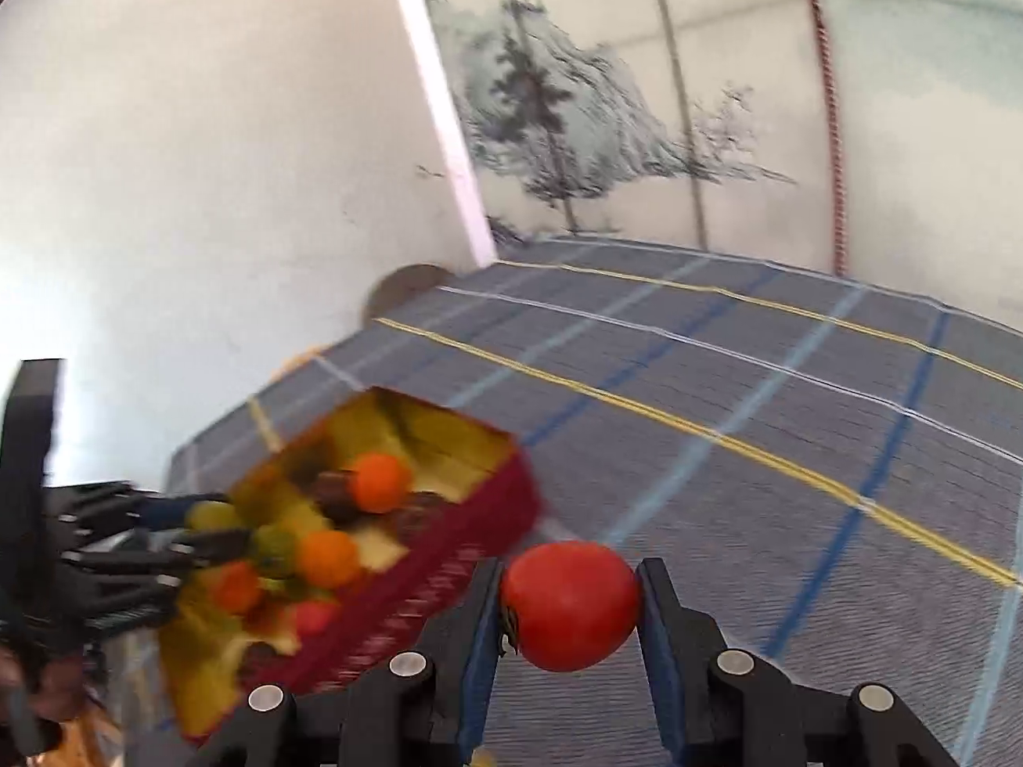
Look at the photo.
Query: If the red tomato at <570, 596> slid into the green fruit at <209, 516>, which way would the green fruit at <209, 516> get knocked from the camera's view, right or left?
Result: left
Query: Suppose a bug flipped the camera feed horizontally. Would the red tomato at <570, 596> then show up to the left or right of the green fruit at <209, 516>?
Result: left
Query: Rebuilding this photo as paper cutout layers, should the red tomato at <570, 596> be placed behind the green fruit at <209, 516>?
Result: no
